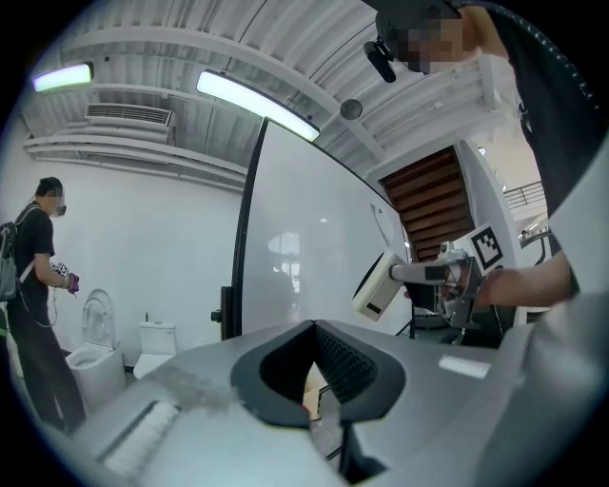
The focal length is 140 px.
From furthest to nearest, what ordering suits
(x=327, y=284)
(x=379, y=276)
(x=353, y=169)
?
1. (x=353, y=169)
2. (x=327, y=284)
3. (x=379, y=276)

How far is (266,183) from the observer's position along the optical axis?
1.172ft

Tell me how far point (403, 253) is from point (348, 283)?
75.8 centimetres

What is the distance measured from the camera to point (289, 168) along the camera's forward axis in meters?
0.421

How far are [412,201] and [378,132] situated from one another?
1290mm

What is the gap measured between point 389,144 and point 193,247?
9.761 feet

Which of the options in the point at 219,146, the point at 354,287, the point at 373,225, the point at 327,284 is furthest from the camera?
the point at 219,146

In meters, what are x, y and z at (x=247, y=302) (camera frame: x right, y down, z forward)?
(-0.122, 0.117, 0.270)

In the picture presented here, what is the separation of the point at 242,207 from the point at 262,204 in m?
0.051

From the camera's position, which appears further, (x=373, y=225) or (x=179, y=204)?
(x=179, y=204)

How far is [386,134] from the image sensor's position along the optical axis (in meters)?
1.448

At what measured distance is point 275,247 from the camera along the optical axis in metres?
0.338

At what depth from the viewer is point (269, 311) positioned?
0.295m

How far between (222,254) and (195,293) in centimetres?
60.4

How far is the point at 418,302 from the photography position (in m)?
0.217

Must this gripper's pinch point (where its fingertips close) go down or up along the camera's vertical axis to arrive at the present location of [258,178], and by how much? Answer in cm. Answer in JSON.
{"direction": "up", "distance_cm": 23.0}

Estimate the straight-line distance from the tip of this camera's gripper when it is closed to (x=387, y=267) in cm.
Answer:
15.2

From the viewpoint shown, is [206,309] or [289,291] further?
[206,309]

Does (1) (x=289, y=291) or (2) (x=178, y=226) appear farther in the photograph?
(2) (x=178, y=226)

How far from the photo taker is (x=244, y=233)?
0.295 metres

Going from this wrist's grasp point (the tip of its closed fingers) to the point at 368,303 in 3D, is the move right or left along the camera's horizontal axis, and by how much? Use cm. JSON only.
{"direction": "right", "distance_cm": 8.9}

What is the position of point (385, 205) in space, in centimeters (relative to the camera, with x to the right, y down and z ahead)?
(54.7, -28.0, 91.5)

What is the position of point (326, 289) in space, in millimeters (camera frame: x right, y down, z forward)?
(57, 130, 414)

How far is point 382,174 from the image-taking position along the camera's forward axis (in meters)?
1.845

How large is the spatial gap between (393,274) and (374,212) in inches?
25.39

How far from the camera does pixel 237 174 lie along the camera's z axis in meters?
1.717

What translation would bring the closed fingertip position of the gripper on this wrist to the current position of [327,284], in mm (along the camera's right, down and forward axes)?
(52, 64, 309)
